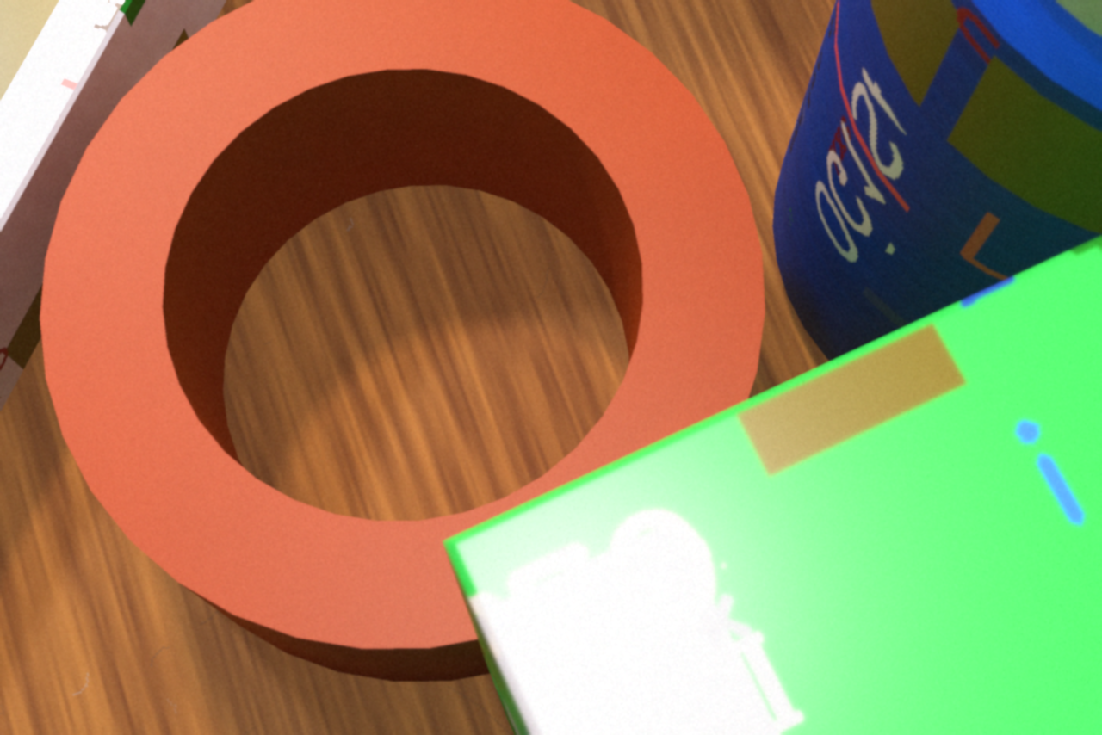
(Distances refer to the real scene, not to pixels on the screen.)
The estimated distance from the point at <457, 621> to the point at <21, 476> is 10.2 centimeters.
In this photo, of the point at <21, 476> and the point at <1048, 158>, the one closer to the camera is the point at <1048, 158>.
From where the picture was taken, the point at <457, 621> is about 23.5 centimeters away.
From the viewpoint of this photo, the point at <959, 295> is 23.3 centimeters away.
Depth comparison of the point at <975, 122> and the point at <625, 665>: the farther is the point at <975, 122>.
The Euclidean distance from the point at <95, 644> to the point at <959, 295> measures 16.1 centimeters.
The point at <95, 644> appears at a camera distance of 28.2 centimeters.
